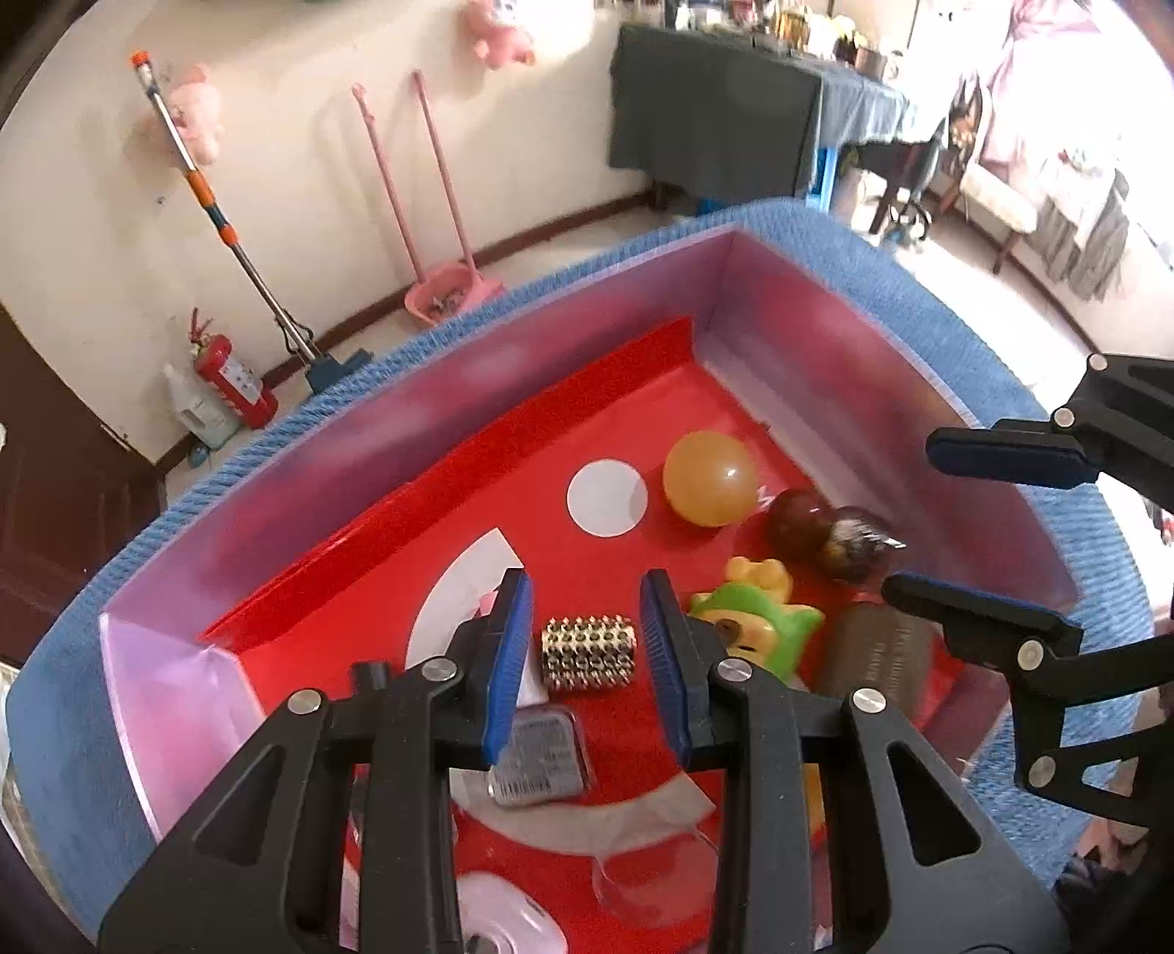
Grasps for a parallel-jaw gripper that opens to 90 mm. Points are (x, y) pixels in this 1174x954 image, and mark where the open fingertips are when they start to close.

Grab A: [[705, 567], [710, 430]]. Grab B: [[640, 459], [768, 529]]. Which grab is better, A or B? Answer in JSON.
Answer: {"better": "A", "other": "blocked"}

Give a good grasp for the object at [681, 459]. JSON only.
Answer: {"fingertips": [[626, 509], [769, 476]]}

